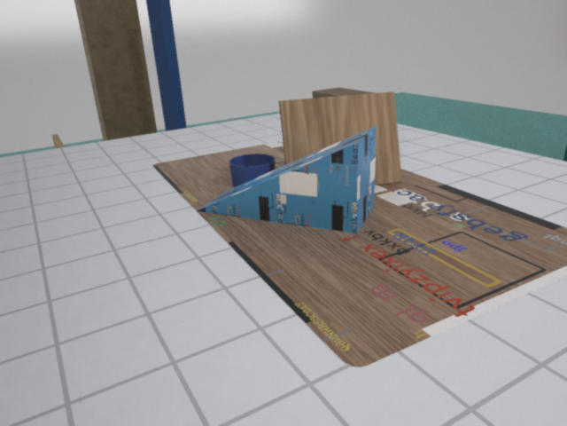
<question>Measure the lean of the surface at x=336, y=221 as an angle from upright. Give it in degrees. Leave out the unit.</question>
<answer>0</answer>
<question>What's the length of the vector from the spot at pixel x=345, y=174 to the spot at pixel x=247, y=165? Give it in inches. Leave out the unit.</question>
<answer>8</answer>
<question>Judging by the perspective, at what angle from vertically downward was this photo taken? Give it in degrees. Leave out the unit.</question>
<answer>67</answer>
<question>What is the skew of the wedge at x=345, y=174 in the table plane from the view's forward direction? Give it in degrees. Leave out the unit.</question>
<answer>65</answer>
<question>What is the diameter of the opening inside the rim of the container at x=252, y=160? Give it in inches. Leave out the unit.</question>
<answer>2</answer>
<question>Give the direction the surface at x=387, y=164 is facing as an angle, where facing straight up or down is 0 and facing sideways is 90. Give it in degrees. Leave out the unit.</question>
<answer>71</answer>
